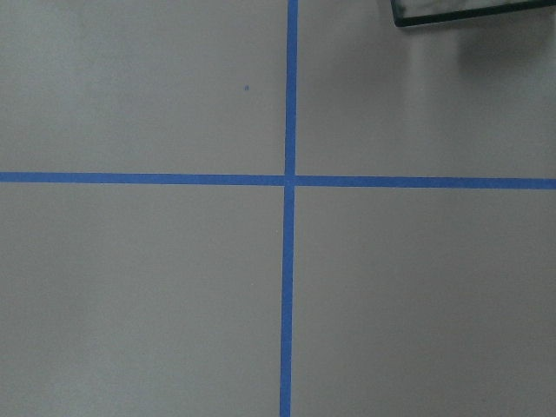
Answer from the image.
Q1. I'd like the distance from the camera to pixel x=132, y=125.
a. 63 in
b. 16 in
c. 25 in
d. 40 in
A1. b

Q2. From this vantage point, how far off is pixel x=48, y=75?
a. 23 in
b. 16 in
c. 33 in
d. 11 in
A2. b

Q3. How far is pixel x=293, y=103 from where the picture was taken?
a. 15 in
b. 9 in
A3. a

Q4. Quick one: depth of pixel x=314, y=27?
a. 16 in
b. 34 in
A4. a

